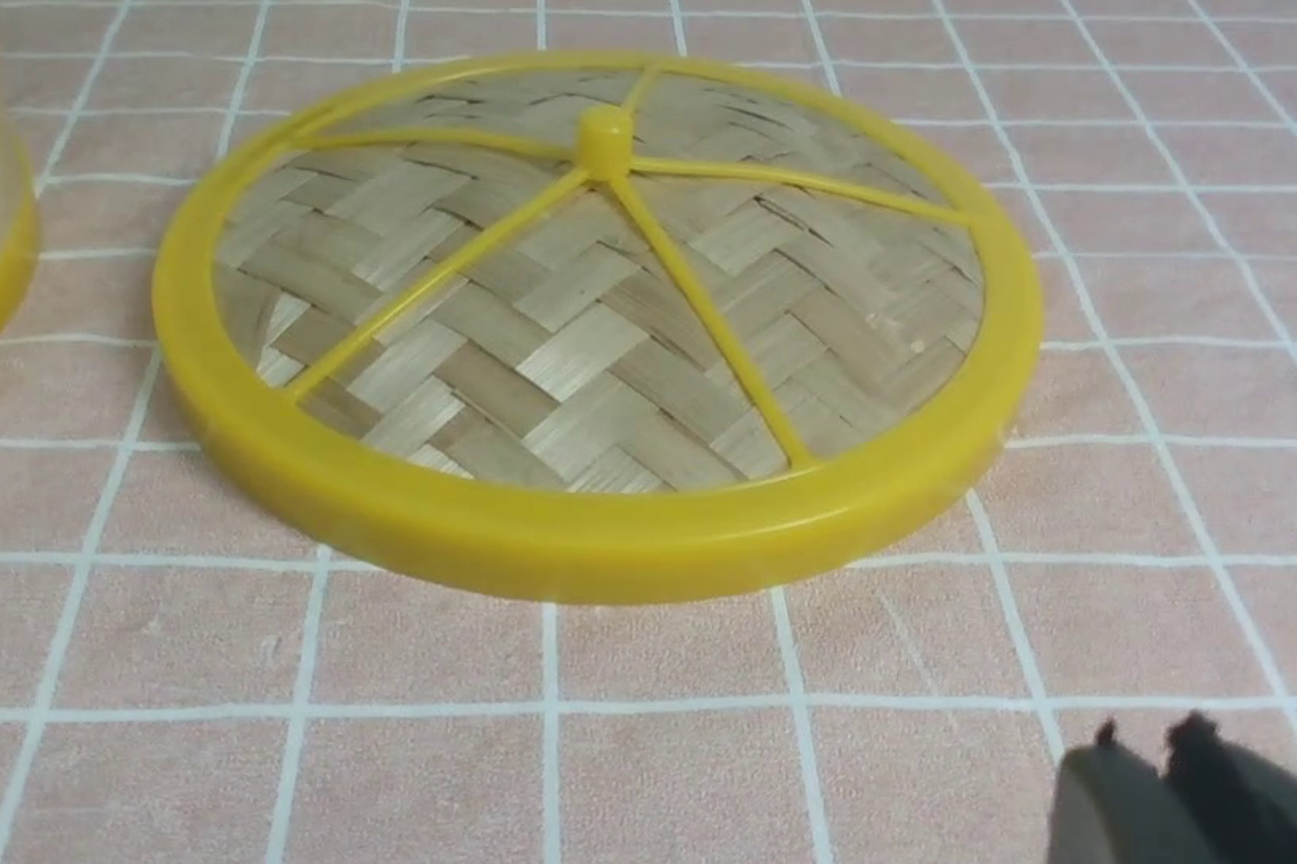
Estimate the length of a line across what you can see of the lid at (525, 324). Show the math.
Physical size ≈ 20.7 cm
Endpoints: (159, 308), (1036, 347)
Apparent size = √((1036 − 159)² + (347 − 308)²) = 878 px
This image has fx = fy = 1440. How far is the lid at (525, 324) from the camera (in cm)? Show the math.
Distance from the camera = focal length × physical size ÷ apparent size = 1440 × 20.7 ÷ 878 = 33.9 cm
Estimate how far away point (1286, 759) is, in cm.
27.4
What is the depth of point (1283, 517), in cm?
32.4
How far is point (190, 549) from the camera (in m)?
0.310
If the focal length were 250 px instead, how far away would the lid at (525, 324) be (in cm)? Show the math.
Distance from the camera = focal length × physical size ÷ apparent size = 250 × 20.7 ÷ 878 = 5.9 cm
